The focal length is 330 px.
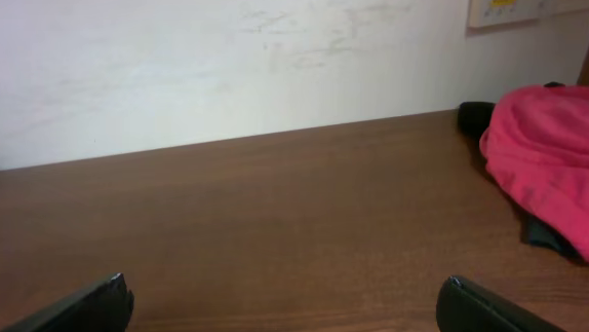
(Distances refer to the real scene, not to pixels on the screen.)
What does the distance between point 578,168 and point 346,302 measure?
0.281 m

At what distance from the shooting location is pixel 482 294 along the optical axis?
0.079m

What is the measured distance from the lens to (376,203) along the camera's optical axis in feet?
1.336

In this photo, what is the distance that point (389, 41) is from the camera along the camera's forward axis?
554mm

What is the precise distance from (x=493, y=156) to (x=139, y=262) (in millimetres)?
442

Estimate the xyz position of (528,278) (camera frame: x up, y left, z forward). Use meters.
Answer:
(-0.096, -0.202, 0.290)

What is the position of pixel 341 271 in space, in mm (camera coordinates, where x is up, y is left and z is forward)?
(-101, -45, 319)

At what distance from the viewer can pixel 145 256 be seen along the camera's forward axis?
1.209 ft

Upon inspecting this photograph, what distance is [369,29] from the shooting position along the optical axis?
54.4 centimetres

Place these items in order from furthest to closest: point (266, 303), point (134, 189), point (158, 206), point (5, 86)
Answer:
point (5, 86) > point (134, 189) > point (158, 206) > point (266, 303)

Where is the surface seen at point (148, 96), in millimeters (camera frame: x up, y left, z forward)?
(124, 261, 584)

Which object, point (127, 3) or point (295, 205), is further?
point (127, 3)

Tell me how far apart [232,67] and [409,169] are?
0.336 m

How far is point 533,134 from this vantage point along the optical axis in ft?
1.316

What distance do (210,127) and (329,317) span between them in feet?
1.433

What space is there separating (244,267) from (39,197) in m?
0.409

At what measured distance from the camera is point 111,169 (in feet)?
1.902

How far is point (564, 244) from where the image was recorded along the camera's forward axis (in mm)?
308

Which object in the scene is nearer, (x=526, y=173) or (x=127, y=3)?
(x=526, y=173)

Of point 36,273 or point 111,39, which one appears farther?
point 111,39

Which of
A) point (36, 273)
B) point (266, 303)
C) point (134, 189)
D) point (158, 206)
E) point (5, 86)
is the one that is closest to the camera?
point (266, 303)

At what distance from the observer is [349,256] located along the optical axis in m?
0.336

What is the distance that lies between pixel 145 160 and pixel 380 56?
1.478 ft
